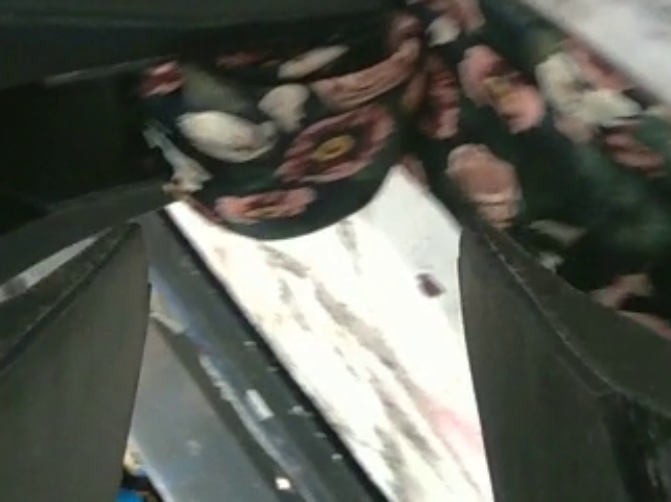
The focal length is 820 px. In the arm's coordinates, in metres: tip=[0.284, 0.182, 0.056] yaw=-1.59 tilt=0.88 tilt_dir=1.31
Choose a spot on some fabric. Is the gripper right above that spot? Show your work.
Fabric: pixel (467, 94)
Going straight down, the gripper lands at: (455, 144)
Offset right in the picture ≈ 0.001 m
Offset up in the picture ≈ 0.013 m
Picture right, in the arm's axes = (cos(yaw), sin(yaw)) = (cos(-1.59), sin(-1.59)) = (-0.019, -1.000)
Picture up, in the arm's axes = (-sin(yaw), cos(yaw)) = (1.000, -0.019)
Move = offset right · picture right + offset up · picture up = 0.001 · (-0.019, -1.000) + 0.013 · (1.000, -0.019) = (0.013, -0.001) m
Target = tip + move = (0.284, 0.182) + (0.013, -0.001) = (0.297, 0.181) m
Length of the move = √(0.013² + (-0.001)²) = 0.013 m
Lined up (within 0.02 m)? 0.013 < 0.02, so yes
